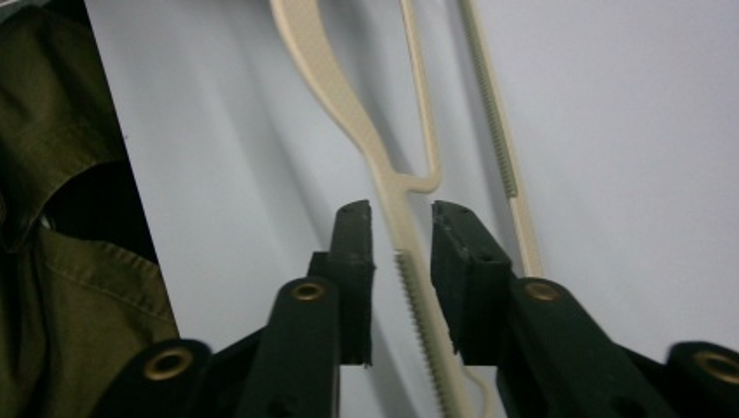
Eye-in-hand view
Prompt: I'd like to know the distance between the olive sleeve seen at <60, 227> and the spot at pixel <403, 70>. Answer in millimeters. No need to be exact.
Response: 236 mm

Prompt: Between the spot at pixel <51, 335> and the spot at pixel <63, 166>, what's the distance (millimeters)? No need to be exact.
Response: 103 mm

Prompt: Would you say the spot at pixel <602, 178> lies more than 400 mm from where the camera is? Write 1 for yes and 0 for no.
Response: 0

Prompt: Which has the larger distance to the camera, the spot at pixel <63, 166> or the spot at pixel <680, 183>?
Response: the spot at pixel <63, 166>

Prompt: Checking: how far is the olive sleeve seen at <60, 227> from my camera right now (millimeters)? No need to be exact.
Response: 240 mm

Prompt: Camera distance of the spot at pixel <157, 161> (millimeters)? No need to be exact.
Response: 208 mm

